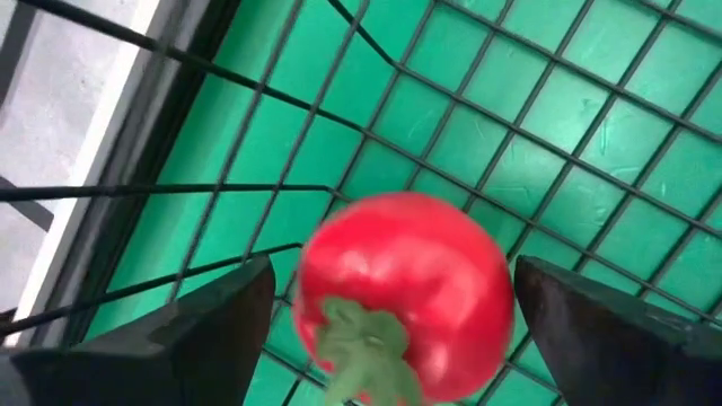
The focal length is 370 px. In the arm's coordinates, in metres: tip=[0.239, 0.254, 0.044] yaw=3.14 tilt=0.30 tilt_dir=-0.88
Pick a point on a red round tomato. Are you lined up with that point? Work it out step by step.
Red round tomato: pixel (402, 294)
Going straight down, the gripper lands at: (398, 270)
Error right in the picture ≈ 0.004 m
Error up in the picture ≈ 0.002 m
Picture right, in the arm's axes = (cos(yaw), sin(yaw)) = (cos(3.14), sin(3.14)) = (-1.000, 0.002)
Picture up, in the arm's axes = (-sin(yaw), cos(yaw)) = (-0.002, -1.000)
Move = error right · picture right + error up · picture up = 0.004 · (-1.000, 0.002) + 0.002 · (-0.002, -1.000) = (-0.004, -0.002) m
New position = tip + move = (0.239, 0.254) + (-0.004, -0.002) = (0.235, 0.252) m
Distance to move = √((-0.004)² + (-0.002)²) = 0.004 m
Lined up (within 0.02 m)? 0.004 < 0.02, so yes
